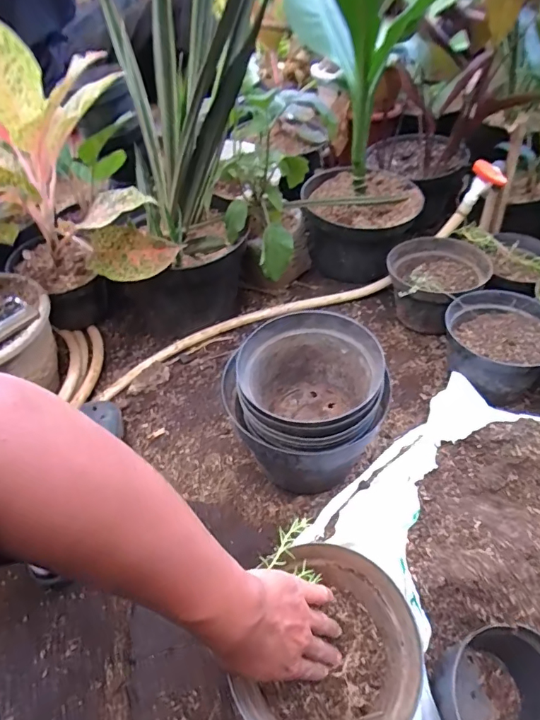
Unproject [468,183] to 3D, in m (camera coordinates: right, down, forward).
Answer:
(0.372, -0.331, 0.844)

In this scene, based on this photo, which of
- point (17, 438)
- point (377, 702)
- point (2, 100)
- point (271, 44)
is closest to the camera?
point (17, 438)

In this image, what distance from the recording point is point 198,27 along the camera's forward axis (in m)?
0.575

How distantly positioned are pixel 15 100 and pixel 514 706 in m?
0.988

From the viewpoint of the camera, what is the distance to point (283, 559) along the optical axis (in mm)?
475

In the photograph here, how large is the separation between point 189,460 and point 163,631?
24.2 centimetres

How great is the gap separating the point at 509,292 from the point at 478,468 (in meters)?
0.337

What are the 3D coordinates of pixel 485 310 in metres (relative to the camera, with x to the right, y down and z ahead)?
(0.369, -0.084, 0.772)

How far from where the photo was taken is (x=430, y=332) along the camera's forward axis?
0.866 metres

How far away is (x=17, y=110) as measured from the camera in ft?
2.255

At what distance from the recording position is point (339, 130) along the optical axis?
3.807ft

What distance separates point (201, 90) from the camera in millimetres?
621

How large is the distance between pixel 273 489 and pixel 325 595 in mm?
232

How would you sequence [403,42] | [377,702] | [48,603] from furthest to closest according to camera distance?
[403,42] > [48,603] > [377,702]

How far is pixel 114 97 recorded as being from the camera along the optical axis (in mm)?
931

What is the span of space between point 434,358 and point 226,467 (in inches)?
16.94

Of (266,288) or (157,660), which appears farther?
(266,288)

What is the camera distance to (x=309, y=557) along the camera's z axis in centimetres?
49.4

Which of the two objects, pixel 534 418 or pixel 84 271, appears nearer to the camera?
pixel 534 418

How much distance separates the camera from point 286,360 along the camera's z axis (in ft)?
2.094

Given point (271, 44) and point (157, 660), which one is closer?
point (157, 660)

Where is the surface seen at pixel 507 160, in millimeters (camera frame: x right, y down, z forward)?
(439, -369, 832)

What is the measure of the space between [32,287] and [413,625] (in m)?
0.720
